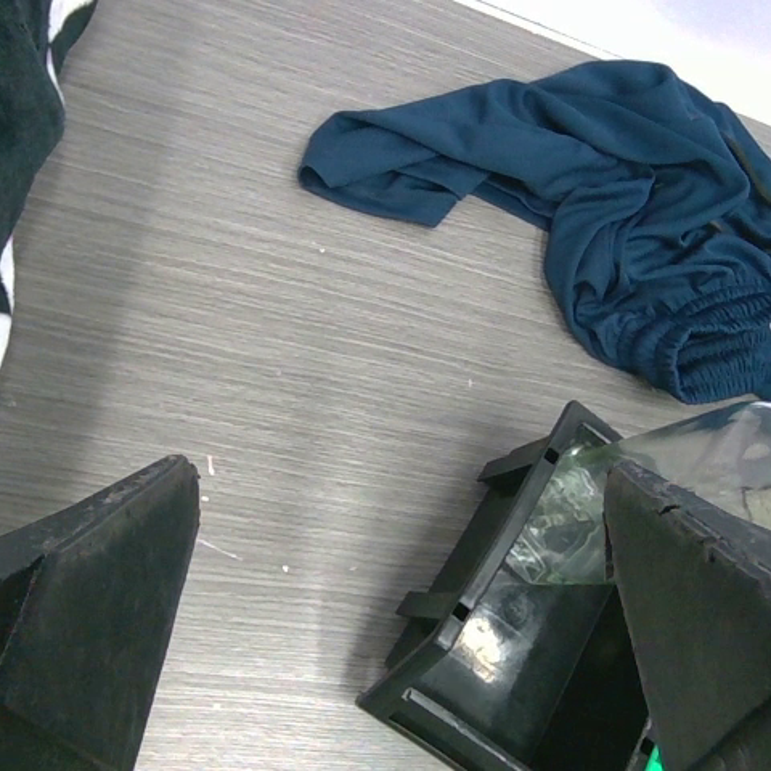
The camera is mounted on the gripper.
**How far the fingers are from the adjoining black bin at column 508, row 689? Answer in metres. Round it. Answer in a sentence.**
I'd put it at 0.28 metres.

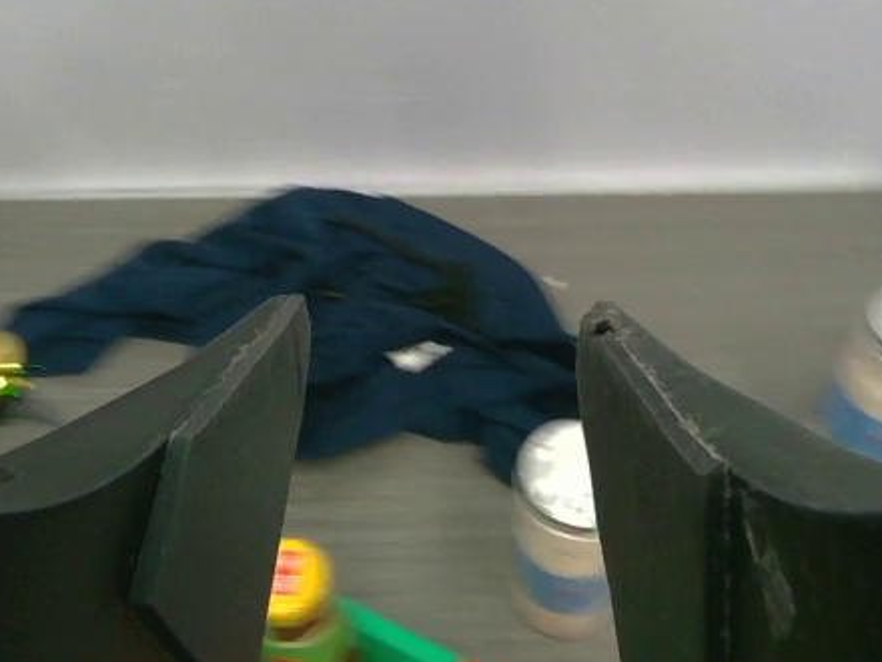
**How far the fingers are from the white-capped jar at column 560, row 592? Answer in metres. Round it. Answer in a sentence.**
I'd put it at 0.37 metres.

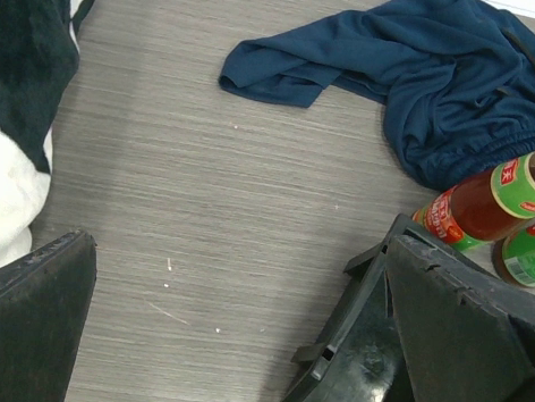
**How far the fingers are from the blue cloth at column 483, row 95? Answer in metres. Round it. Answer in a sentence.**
I'd put it at 0.41 metres.

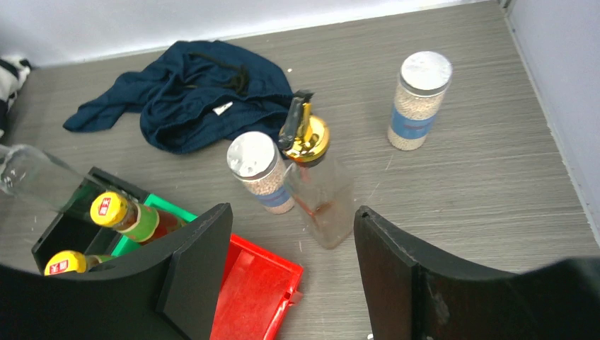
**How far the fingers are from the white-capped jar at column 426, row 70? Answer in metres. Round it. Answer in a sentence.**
I'd put it at 0.29 metres.

